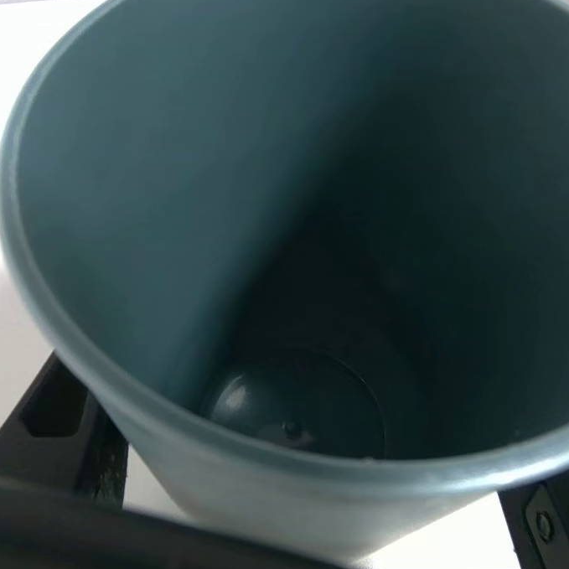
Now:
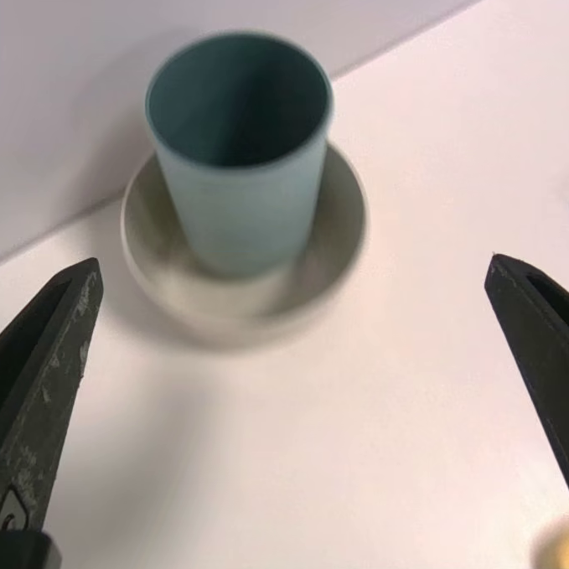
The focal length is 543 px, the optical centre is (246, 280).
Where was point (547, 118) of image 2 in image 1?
out of view
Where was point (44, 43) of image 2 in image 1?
out of view
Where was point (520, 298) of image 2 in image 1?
on the gripper
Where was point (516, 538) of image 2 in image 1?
out of view
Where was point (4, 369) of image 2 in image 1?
on the gripper
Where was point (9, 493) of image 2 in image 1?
on the gripper
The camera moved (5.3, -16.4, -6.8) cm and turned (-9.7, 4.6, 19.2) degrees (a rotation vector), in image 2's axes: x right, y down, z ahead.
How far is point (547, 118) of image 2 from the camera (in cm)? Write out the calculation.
Match in image 1: out of view, so can't triangulate
Estimated depth ≈ 33.3 cm
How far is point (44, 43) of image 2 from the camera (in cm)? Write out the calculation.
Match in image 1: out of view, so can't triangulate
Estimated depth ≈ 22.5 cm
